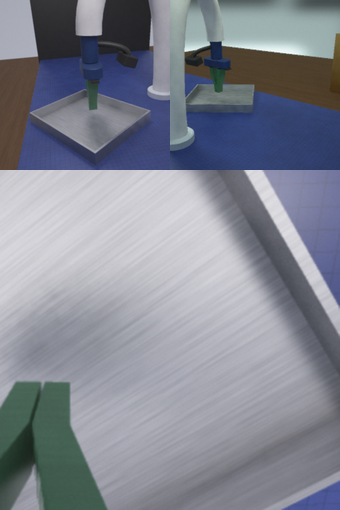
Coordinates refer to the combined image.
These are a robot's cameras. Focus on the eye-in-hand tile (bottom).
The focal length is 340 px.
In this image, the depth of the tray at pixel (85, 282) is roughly 14.7cm.
